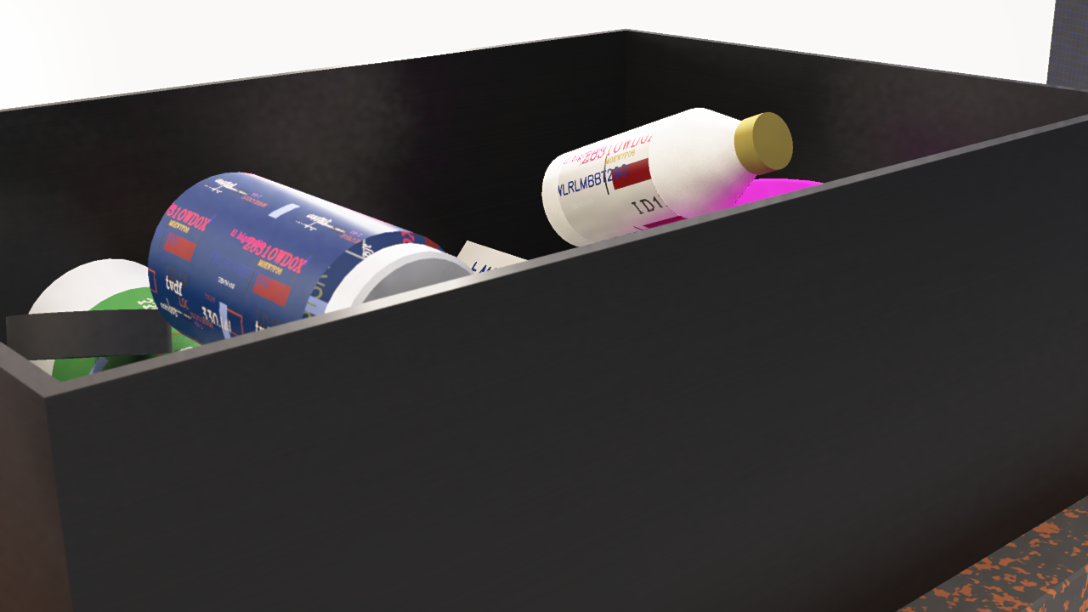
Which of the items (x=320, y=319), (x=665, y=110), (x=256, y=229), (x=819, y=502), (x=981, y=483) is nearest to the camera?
(x=320, y=319)

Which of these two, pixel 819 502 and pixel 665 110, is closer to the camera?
pixel 819 502

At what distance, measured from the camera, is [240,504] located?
0.391 metres

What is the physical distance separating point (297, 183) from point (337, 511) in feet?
1.491

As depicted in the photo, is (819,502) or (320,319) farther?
(819,502)

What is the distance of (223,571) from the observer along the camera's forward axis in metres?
0.393

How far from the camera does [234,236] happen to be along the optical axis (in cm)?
49.9

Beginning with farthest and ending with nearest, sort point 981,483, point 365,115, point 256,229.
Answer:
point 365,115
point 981,483
point 256,229

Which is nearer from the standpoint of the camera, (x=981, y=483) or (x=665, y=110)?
(x=981, y=483)

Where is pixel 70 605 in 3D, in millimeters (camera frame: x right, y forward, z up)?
(-125, 364, -79)

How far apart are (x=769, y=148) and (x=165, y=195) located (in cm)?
34.1

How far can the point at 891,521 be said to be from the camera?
2.084 ft

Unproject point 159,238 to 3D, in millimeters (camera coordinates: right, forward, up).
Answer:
(-148, 530, 26)

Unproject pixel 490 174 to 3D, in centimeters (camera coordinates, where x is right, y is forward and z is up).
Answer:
(-3.7, 94.0, 9.0)

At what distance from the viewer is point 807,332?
1.822ft

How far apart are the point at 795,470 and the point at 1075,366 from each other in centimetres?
23.4

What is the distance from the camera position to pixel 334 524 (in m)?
0.416

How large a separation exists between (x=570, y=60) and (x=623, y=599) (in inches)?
20.84

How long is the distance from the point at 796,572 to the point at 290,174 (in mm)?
407

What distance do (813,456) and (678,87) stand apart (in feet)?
1.459

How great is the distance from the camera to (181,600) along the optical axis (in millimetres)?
386

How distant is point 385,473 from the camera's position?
0.424 m

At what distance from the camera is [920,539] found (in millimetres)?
657
